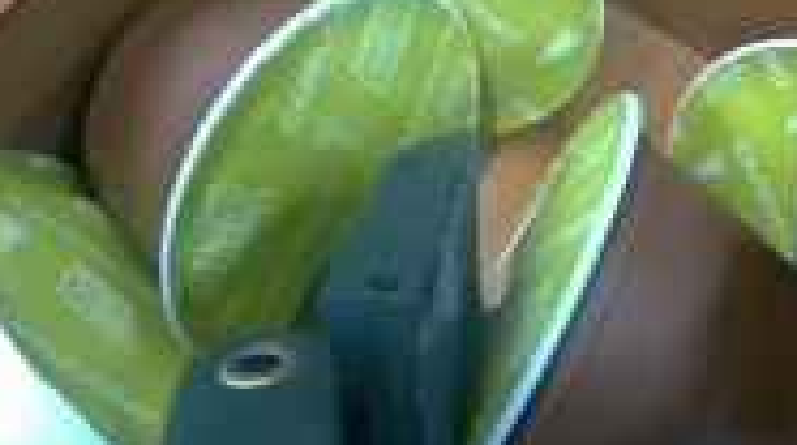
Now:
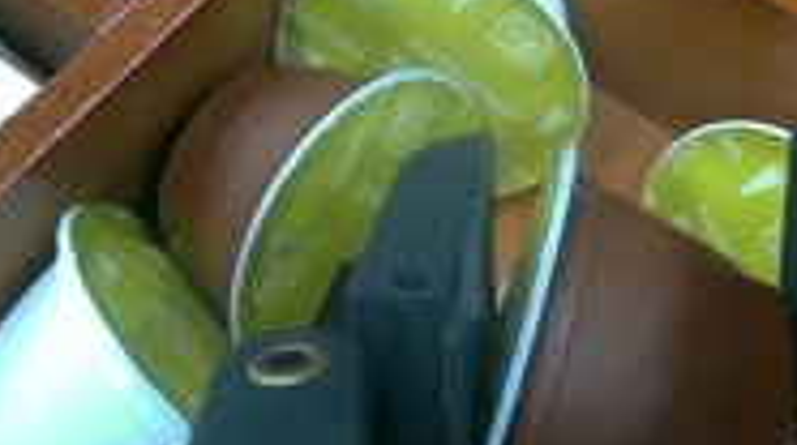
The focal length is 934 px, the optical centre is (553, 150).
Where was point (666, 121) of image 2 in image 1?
[698, 42]
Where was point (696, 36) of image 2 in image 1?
out of view
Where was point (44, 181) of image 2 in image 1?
out of view
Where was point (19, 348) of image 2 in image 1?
out of view
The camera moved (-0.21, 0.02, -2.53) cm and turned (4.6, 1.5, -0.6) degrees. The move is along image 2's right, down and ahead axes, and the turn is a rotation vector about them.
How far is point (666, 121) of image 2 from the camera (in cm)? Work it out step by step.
In image 1: (698, 42)
Lens distortion: small
With the camera's turn undone = (698, 42) rotated by (-4.6, -1.5, 0.6) degrees = (673, 119)
Parallax in x = 673 − 666 = 7 px, too small to triangulate
Depth by eye ≈ 18.8 cm
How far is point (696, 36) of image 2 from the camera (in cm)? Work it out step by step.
In image 1: out of view, so can't triangulate
Depth by eye ≈ 16.3 cm
